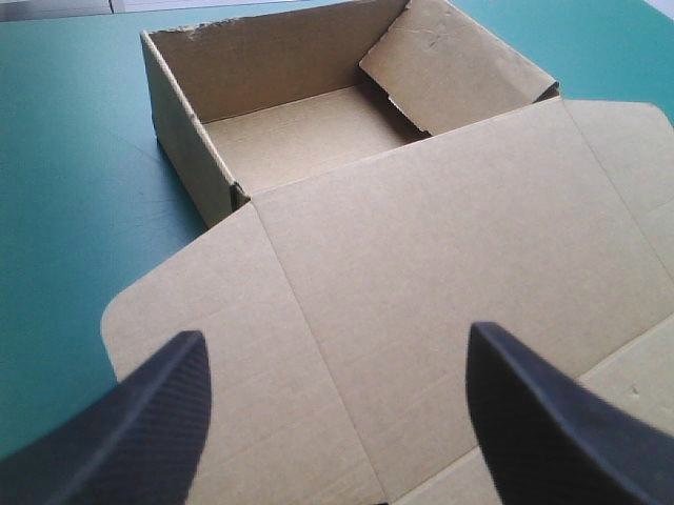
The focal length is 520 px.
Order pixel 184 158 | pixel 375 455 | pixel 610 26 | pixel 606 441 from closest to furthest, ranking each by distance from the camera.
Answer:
pixel 606 441 < pixel 375 455 < pixel 184 158 < pixel 610 26

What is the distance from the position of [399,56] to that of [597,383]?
338 mm

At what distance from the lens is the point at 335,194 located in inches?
12.57

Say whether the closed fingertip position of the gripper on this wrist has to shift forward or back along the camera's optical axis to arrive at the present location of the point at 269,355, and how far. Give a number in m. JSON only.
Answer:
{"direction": "forward", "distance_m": 0.151}

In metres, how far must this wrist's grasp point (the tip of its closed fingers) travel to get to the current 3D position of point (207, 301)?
0.17

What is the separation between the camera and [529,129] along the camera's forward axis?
39.2 centimetres

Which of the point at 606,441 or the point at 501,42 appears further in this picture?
the point at 501,42

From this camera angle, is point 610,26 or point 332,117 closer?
point 332,117

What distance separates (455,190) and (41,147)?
342 mm

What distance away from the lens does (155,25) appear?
0.59 metres

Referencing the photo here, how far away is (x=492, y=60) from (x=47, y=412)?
41.8 cm

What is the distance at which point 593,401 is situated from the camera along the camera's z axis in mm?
84

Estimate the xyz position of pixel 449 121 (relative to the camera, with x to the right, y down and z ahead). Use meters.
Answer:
(0.103, -0.094, 0.464)

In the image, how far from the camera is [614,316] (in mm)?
348

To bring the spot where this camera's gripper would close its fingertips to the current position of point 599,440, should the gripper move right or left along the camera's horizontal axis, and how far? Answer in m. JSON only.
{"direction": "right", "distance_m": 0.034}

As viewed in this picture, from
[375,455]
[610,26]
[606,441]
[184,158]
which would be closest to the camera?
[606,441]

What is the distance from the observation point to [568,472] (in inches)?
2.88

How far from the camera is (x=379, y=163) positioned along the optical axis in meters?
0.34

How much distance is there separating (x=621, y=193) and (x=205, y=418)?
1.233ft

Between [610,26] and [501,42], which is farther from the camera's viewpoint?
[610,26]

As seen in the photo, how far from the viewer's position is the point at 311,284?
0.29 m

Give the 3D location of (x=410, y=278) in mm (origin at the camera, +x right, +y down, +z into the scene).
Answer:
(47, 31, 313)

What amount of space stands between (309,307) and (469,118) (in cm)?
25.4

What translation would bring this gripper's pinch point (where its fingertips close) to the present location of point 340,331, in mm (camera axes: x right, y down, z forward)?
(3, 27, 167)

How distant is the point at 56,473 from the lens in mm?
67

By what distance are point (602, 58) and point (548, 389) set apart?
0.73 meters

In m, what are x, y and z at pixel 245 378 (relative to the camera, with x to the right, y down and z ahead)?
(-0.044, 0.077, 0.264)
